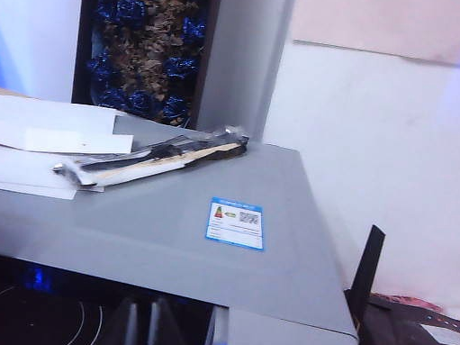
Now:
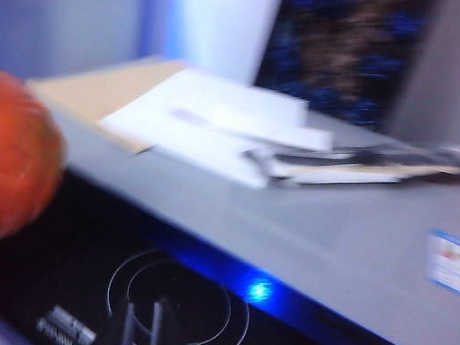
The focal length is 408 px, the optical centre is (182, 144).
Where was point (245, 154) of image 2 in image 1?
[54, 171]
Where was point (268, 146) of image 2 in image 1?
[79, 158]
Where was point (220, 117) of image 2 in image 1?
[34, 138]
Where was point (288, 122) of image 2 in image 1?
[97, 131]
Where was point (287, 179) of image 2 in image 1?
[95, 185]
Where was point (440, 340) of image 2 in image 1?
[207, 281]
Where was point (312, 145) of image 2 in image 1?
[119, 149]
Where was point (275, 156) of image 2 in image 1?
[81, 167]
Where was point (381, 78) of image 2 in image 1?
[181, 77]
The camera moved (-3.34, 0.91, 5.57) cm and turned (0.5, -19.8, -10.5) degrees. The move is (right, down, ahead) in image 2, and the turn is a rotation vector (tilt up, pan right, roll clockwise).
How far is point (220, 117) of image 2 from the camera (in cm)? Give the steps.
Same point in image 1: (34, 138)
Lens distortion: small
With the camera's turn undone = (34, 138) rotated by (-0.5, 19.8, 10.5) degrees = (183, 129)
Disparity in x = 183 - 220 = -37 px
Pixels from centre = 183 - 182 = 1 px
Depth = (focal length * move right - pixels from centre * move ahead) / disparity = (408 * (-3.34) - 1 * 5.57) / (-37) = (-1362.72 - 5.57) / (-37) = -1368.29 / (-37) = 37.0 cm
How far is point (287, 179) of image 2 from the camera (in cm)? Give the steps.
Same point in image 1: (95, 185)
Lens distortion: small
With the camera's turn undone = (95, 185) rotated by (-0.5, 19.8, 10.5) degrees = (231, 185)
Disparity in x = 231 - 287 = -56 px
Pixels from centre = 231 - 182 = 49 px
Depth = (focal length * move right - pixels from centre * move ahead) / disparity = (408 * (-3.34) - 49 * 5.57) / (-56) = (-1362.72 - 272.93) / (-56) = -1635.65 / (-56) = 29.2 cm
